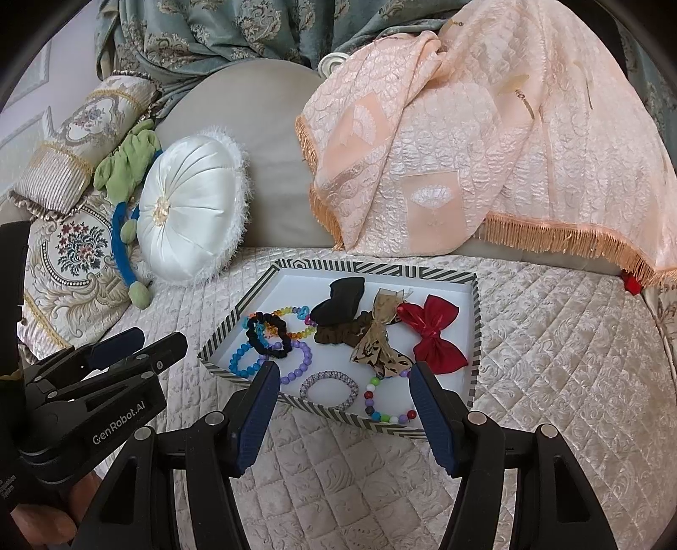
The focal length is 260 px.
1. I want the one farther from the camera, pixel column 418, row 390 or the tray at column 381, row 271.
the tray at column 381, row 271
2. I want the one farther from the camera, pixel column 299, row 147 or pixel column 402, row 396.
pixel column 299, row 147
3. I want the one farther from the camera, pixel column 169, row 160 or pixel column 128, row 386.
pixel column 169, row 160
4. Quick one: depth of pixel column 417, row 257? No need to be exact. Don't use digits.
four hundred fifty-two millimetres
